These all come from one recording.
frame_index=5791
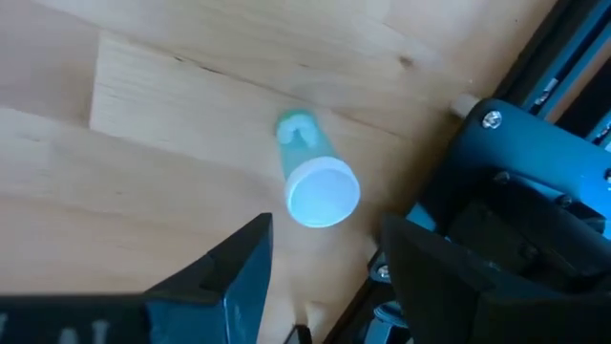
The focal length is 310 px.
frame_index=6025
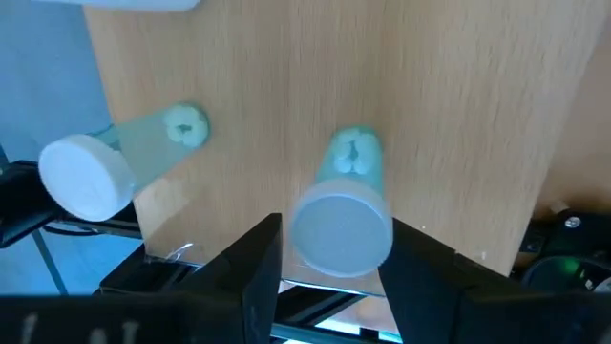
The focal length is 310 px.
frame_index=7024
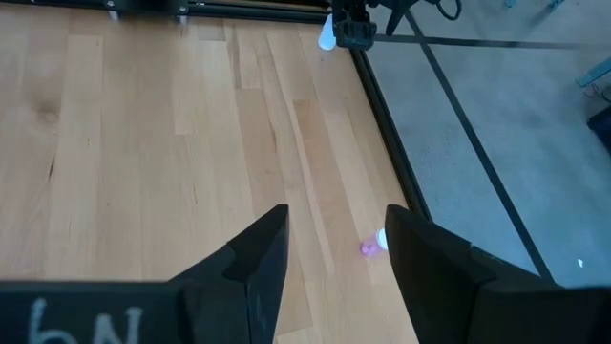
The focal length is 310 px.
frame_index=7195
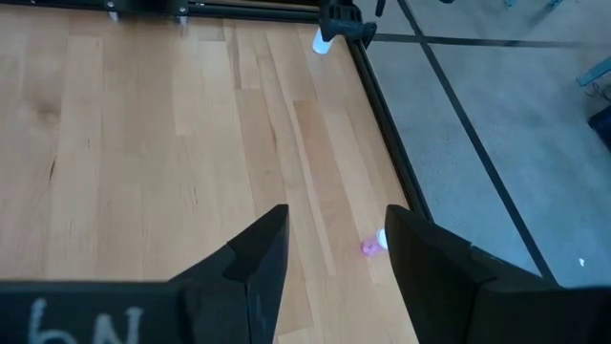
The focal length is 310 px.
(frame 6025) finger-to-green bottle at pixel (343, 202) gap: 0.03 meters.
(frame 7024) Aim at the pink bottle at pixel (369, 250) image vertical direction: Down.
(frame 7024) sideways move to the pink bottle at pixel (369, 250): 0.08 meters to the right.
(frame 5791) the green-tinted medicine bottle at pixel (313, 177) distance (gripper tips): 0.02 meters.
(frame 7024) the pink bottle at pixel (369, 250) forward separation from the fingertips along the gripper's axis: 0.27 meters.
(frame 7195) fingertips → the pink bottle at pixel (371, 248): 0.35 meters.
